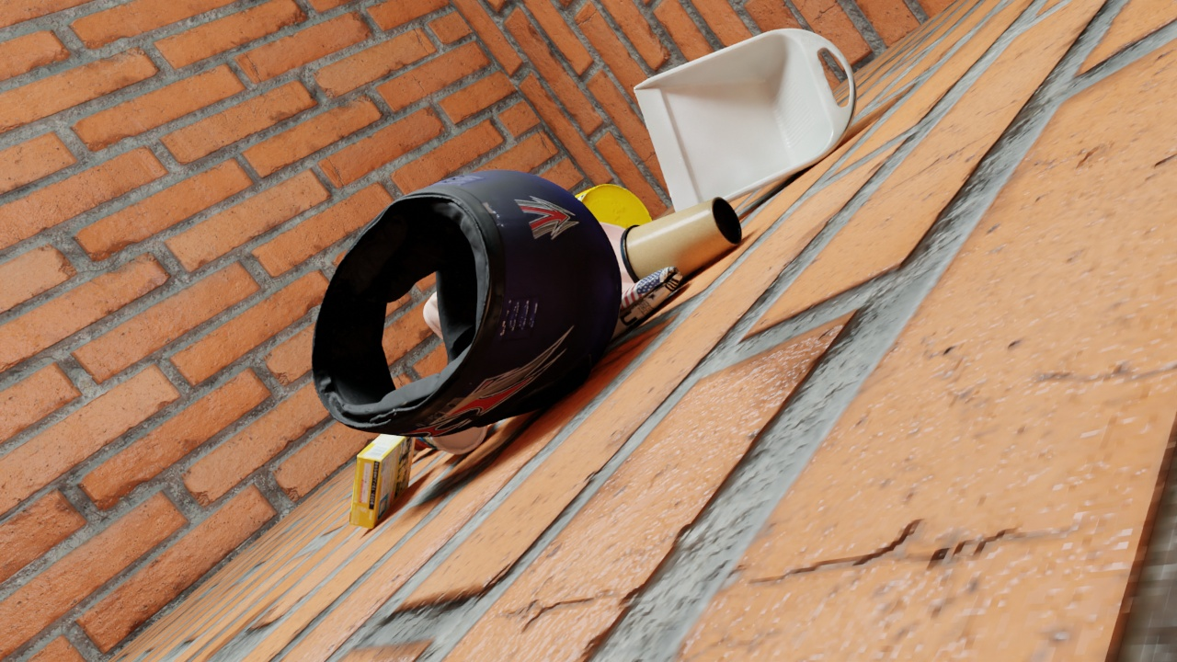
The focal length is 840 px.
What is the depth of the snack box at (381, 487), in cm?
102.5
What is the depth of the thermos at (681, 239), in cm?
100.7
